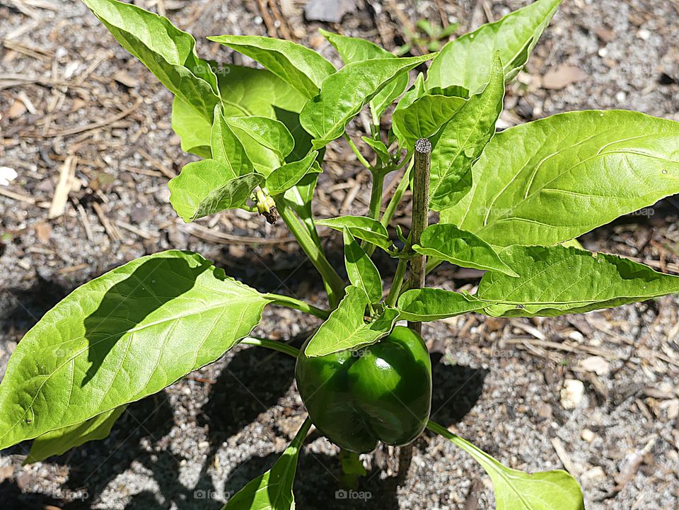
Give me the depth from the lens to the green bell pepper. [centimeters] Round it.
50 cm

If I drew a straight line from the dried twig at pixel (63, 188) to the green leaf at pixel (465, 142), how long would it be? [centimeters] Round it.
38 cm

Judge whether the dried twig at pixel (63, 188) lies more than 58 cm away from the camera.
yep

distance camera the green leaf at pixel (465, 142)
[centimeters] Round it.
46 cm

